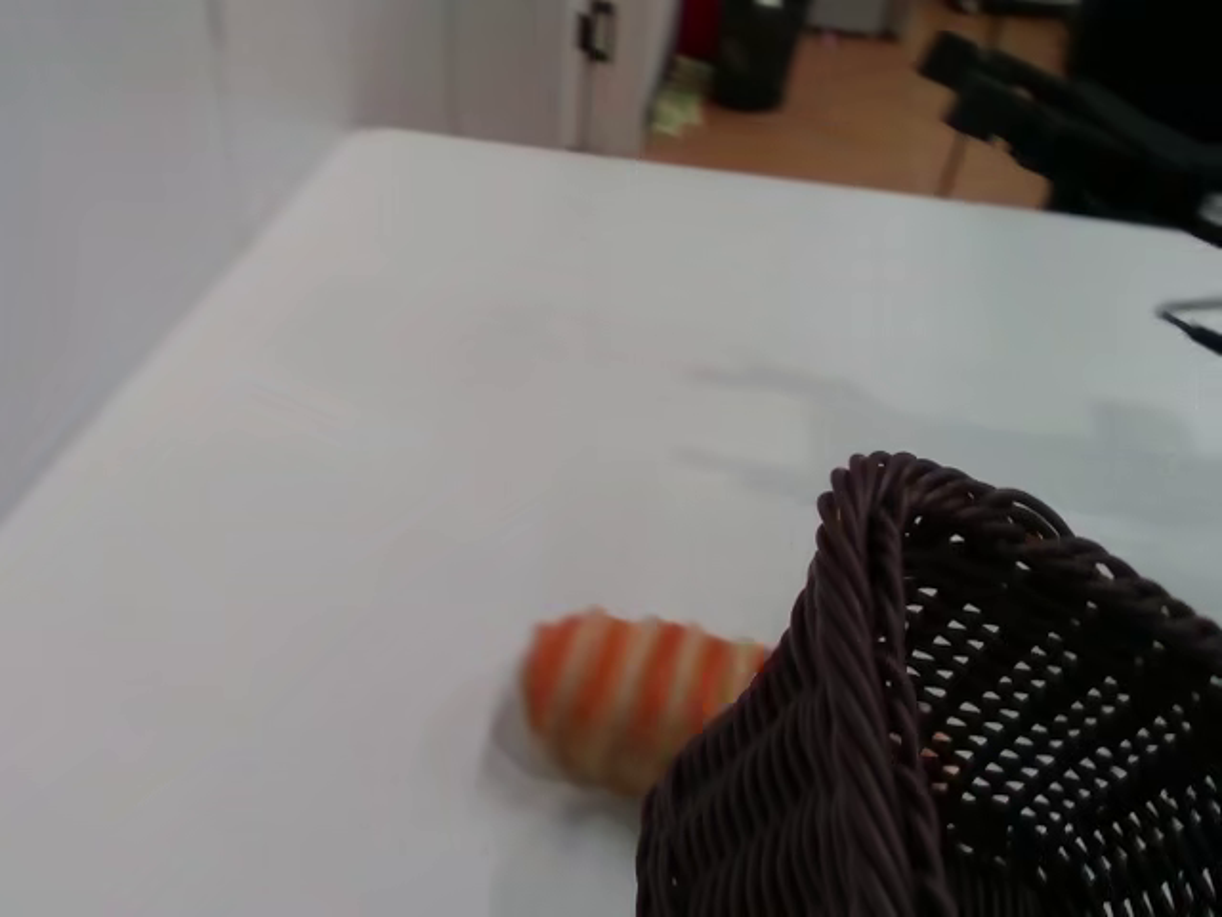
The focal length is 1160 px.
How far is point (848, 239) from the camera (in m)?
0.896
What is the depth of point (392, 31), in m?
1.030
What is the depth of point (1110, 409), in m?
0.741
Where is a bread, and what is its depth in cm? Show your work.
Location: (640, 694)
Edge pixels: (608, 790), (656, 619)
Span in the image = √((656 - 608)² + (790 - 619)²) = 178 px
Actual span ≈ 7.4 cm
Distance from the camera = focal length × actual span / span in the image = 1160 × 7.4 / 178 = 48.2 cm
